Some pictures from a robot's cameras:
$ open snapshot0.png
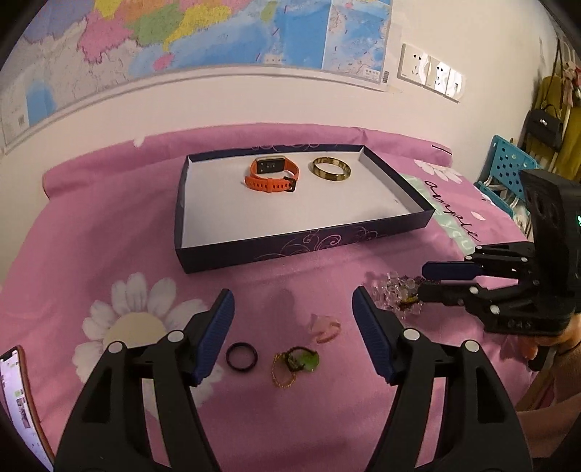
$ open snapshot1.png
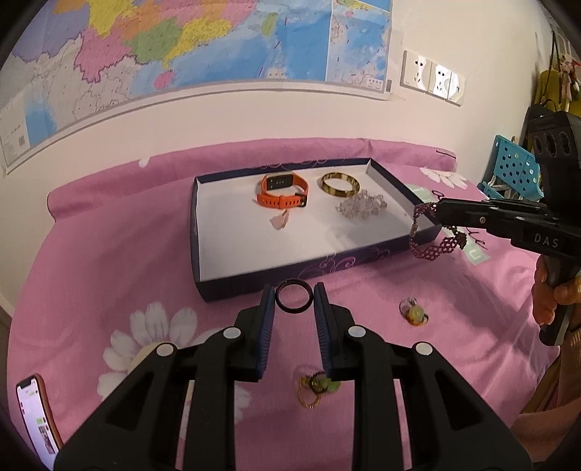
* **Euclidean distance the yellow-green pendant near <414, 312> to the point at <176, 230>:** 277 mm
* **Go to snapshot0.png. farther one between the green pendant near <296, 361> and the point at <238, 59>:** the point at <238, 59>
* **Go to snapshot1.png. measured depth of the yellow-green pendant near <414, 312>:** 177 mm
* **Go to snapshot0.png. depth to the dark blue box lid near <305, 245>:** 205 mm
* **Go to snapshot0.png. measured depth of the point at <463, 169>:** 609 mm
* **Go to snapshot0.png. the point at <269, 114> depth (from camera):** 364 mm
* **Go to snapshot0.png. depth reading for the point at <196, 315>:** 90 mm
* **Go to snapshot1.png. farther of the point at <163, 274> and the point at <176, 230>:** the point at <176, 230>
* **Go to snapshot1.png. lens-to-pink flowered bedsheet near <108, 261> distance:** 201 mm
